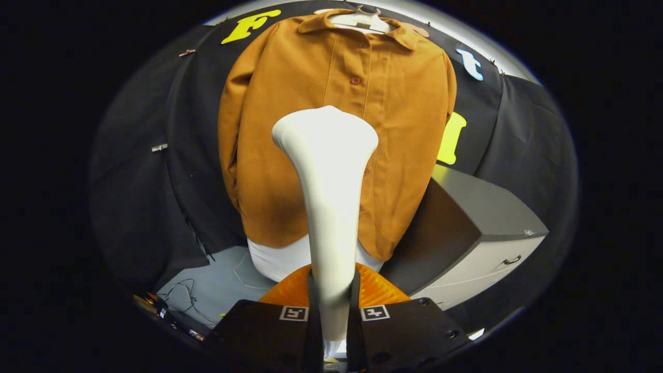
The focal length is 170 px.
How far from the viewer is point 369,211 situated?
0.30 meters

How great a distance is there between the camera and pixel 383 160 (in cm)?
26.9

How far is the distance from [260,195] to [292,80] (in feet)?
0.76

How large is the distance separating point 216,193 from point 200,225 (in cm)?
46.0

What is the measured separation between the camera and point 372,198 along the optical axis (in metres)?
0.29

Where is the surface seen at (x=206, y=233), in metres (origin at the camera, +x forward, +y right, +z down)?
(0.972, -0.976, 0.350)

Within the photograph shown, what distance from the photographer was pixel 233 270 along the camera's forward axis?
1.05 meters

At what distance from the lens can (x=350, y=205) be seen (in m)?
0.11

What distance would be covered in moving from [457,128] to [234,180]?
3.006 feet

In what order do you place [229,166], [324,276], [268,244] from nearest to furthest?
[324,276]
[229,166]
[268,244]

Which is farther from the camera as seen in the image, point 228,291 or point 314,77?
point 228,291

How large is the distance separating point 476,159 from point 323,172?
1.01m

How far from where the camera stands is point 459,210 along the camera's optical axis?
0.603ft

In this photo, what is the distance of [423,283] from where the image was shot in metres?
0.21

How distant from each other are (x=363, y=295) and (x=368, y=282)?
1.7cm

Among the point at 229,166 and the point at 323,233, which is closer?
the point at 323,233

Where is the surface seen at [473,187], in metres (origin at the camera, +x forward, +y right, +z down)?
(0.293, 0.315, -0.016)

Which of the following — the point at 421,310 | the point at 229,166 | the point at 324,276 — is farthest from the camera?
the point at 229,166

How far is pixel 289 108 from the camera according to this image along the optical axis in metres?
0.23

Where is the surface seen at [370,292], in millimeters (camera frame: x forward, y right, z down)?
(89, 22, 72)

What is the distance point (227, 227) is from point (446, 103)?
136.4 centimetres

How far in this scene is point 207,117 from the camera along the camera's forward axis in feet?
1.58

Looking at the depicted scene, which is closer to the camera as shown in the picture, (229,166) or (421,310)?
(421,310)
